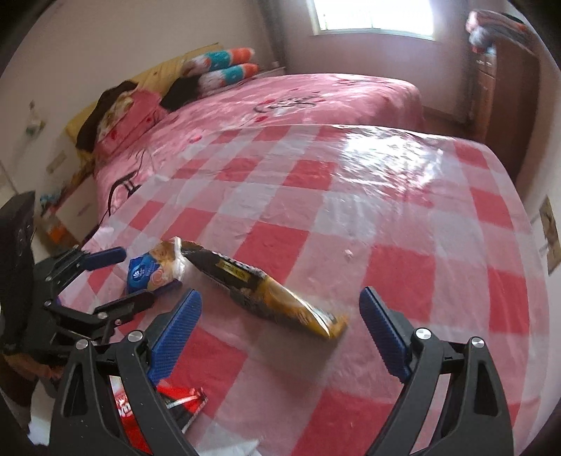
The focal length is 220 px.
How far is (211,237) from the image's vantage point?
214 millimetres

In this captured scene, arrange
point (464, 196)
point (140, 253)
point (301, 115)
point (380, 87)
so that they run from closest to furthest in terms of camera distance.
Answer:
point (464, 196)
point (140, 253)
point (301, 115)
point (380, 87)

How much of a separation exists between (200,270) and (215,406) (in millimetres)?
109

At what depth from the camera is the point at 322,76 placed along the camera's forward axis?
1.239 meters

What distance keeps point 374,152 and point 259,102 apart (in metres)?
0.844

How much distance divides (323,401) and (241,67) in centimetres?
234.7

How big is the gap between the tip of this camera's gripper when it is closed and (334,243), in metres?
0.069

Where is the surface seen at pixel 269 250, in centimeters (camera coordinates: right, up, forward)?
(-1.1, -1.5, 18.7)

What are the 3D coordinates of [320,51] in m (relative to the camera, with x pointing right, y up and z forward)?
(0.459, 2.175, 1.898)

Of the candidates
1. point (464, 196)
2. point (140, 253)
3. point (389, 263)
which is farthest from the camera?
point (140, 253)

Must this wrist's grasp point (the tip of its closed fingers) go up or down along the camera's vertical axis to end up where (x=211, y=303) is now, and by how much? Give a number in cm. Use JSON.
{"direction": "down", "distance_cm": 2.1}

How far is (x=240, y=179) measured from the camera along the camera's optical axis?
27.5cm

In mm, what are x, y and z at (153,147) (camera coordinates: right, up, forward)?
(-684, 447, 927)

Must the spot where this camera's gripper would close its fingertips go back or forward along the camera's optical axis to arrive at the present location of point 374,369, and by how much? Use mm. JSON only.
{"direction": "back", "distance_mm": 24}

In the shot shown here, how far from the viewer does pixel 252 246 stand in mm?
194

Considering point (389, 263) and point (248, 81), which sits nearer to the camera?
point (389, 263)

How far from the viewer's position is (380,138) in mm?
275

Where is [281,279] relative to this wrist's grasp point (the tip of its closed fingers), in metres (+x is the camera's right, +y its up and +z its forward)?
(-0.003, 0.000, 0.036)

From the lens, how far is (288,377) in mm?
115

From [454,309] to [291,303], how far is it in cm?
12.0

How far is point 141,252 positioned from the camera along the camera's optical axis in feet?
0.737

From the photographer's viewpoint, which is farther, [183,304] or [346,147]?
[346,147]

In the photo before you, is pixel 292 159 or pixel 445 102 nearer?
pixel 292 159

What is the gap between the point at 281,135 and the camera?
0.342m

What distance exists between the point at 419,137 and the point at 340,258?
0.253m

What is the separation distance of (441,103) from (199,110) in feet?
7.351

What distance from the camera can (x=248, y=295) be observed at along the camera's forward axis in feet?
0.495
